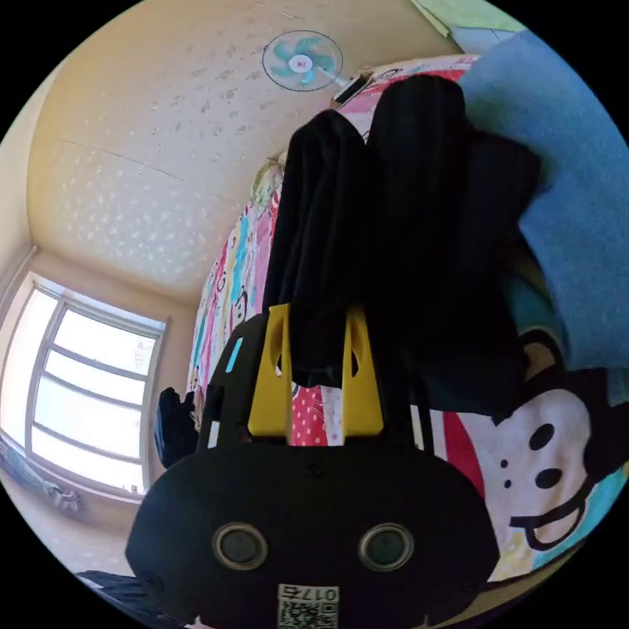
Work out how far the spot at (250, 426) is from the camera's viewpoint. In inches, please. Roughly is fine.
2 inches
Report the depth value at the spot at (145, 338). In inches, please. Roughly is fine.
61 inches
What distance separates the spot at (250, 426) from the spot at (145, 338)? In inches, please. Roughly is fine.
88 inches
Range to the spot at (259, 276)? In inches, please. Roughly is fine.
22 inches
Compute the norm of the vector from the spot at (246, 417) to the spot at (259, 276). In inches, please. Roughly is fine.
22 inches
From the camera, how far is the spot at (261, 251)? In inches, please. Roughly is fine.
25 inches
